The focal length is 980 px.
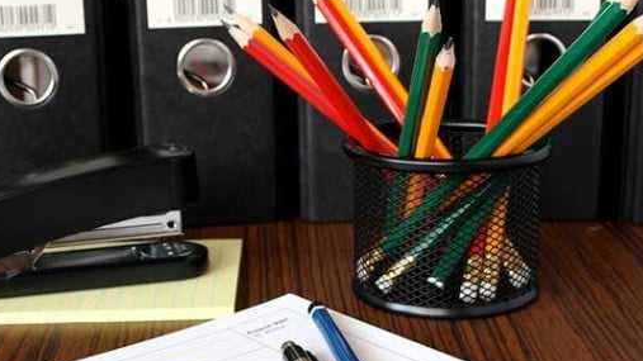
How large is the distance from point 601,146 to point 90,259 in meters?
0.37

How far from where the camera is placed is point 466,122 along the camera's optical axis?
0.62 metres

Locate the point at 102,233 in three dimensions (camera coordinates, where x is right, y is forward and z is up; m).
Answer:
(-0.14, 0.62, -0.03)

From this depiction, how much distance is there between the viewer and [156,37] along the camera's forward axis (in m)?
0.65

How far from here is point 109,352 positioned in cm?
49

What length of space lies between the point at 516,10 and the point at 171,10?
0.23 metres

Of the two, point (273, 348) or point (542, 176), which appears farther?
point (542, 176)

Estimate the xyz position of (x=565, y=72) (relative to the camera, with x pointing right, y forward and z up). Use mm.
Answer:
(129, 523, 57)

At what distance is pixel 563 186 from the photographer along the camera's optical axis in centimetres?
70

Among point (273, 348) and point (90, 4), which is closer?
point (273, 348)

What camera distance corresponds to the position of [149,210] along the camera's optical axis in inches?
22.9

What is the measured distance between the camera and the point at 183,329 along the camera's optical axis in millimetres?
527

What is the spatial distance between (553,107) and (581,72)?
0.9 inches

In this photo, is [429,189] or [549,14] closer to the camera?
[429,189]

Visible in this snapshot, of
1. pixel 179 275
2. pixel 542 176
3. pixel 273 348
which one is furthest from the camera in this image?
pixel 542 176

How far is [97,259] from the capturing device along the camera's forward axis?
595 mm

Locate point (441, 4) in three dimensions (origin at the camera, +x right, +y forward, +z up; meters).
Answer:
(0.09, 0.70, 0.13)

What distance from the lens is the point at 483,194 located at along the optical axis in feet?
1.75

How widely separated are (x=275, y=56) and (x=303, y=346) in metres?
0.17

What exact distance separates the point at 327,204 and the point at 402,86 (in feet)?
0.43

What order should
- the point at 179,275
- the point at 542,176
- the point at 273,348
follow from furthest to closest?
the point at 542,176
the point at 179,275
the point at 273,348

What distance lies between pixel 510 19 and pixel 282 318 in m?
0.22

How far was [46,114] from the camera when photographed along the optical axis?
2.14 feet
